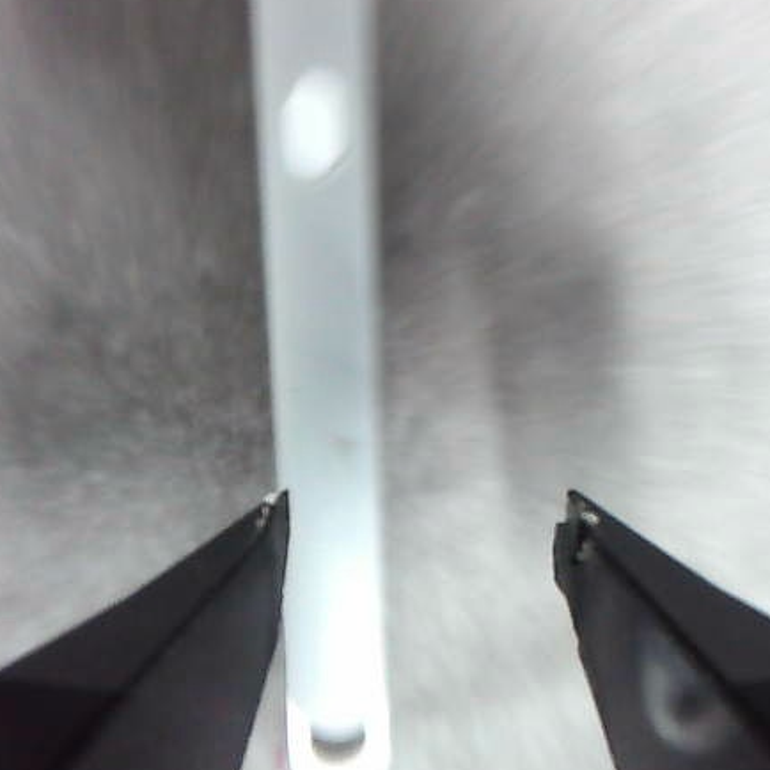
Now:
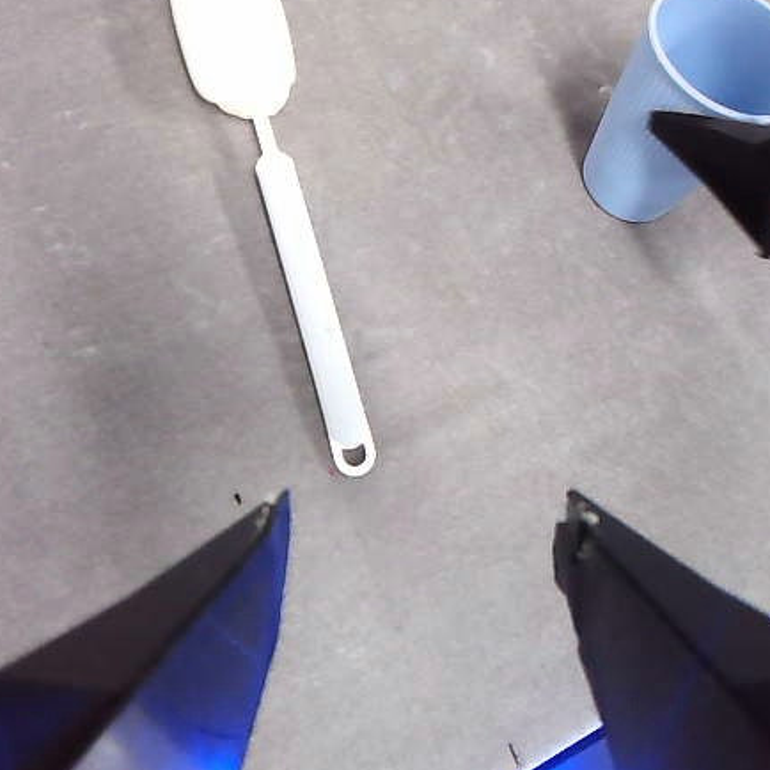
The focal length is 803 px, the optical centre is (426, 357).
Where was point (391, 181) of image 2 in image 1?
[598, 9]
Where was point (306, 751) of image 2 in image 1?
out of view
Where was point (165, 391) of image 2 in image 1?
out of view
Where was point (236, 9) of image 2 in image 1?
out of view
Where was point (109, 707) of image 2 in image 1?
on the gripper
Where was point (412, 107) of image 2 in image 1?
out of view
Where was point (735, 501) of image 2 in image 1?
out of view
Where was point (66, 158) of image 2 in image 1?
out of view
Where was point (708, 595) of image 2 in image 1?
on the gripper
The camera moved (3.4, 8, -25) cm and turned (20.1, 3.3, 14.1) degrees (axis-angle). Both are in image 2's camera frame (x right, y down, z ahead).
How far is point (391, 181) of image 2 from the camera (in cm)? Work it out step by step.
Same point in image 1: (598, 9)
Lens distortion: small
With the camera's turn undone = (598, 9) rotated by (-20.1, -3.3, -14.1) degrees = (489, 287)
Disparity in y = 287 - 181 = 106 px
Pixels from centre = 287 - 357 = -70 px
Depth = (focal length × move down - pixels from centre × move ahead) / disparity = (803 × 8 - (-70) × (-25)) / 106 = (6424 - 1750) / 106 = 4674 / 106 = 44.1 cm
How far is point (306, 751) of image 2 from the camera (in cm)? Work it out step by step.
Same point in image 1: out of view, so can't triangulate
Depth ≈ 32.4 cm
